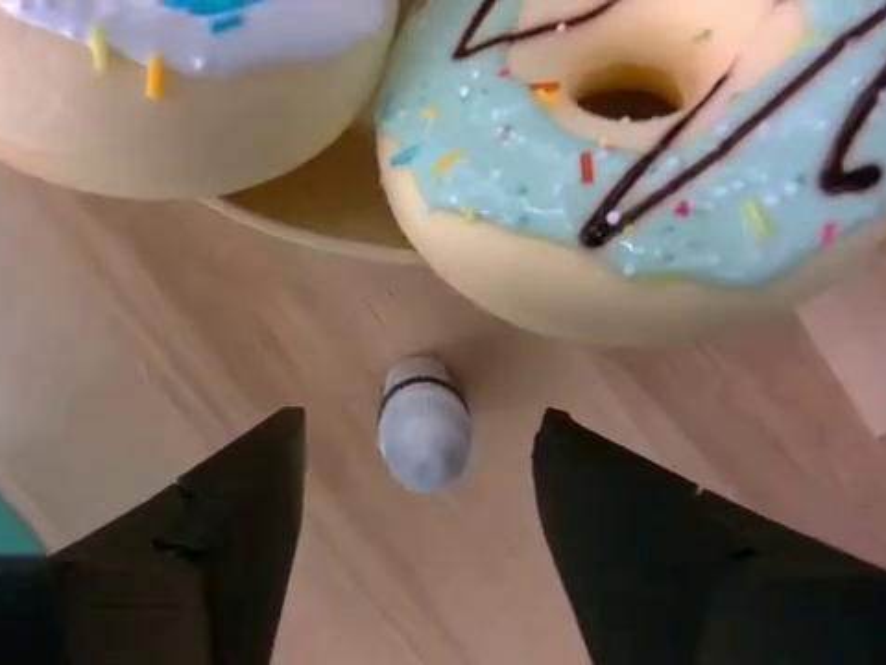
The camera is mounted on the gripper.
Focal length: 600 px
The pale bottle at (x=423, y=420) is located 0.6 centimetres from the end effector's fingertips.
